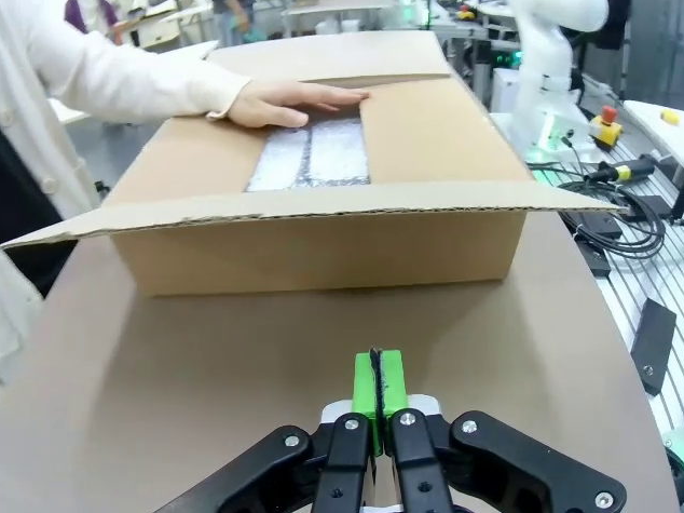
[INFO] farthest of point x=364, y=54 and point x=448, y=224: point x=364, y=54
[INFO] farthest of point x=566, y=287 and point x=70, y=475: point x=566, y=287
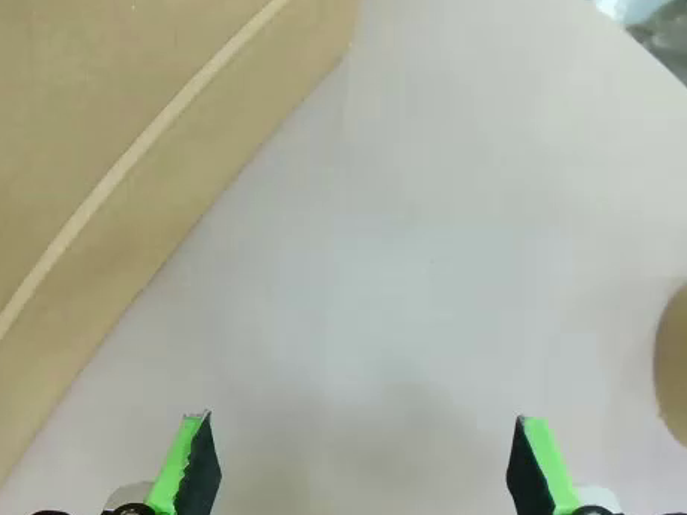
[INFO] farthest of point x=224, y=194 and point x=610, y=48: point x=610, y=48
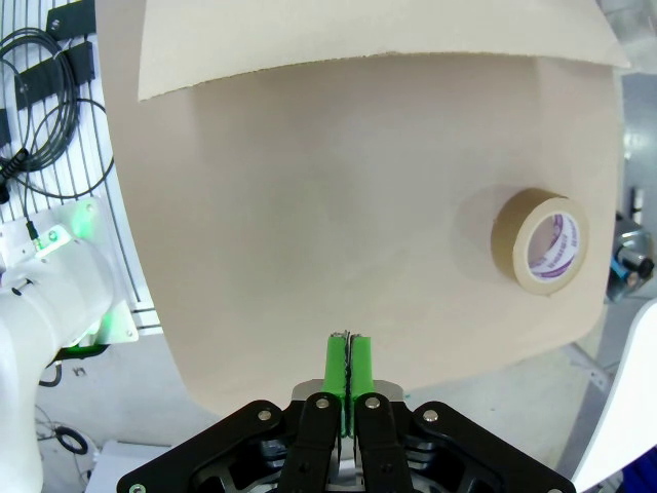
[INFO] farthest of point x=13, y=184 and point x=496, y=100: point x=13, y=184
